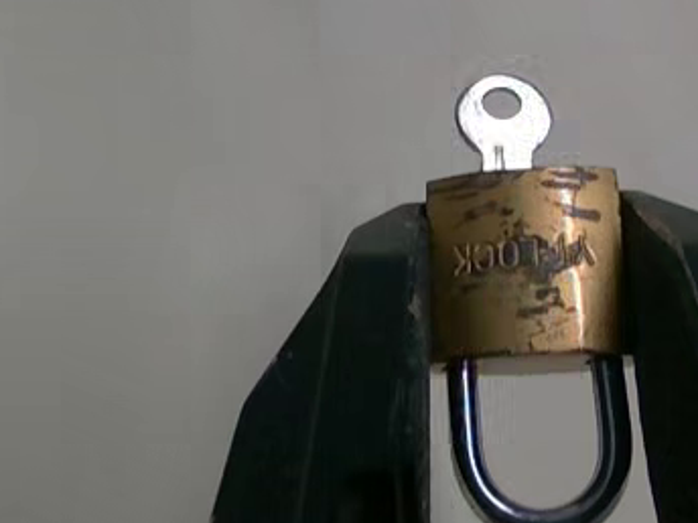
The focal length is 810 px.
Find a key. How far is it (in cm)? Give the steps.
Position in the image: (498, 122)
Endpoints: (457, 123), (550, 123)
Size in pixels = 550 - 457 = 93 px
Physical size ~ 1.2 cm
Distance from the camera = focal length * physical size / size in pixels = 810 * 1.2 / 93 = 10.5 cm
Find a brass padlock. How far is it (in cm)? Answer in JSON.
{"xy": [524, 266], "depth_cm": 8.7}
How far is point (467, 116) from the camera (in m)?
0.10
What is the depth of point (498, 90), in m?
0.10
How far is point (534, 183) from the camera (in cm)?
9.0
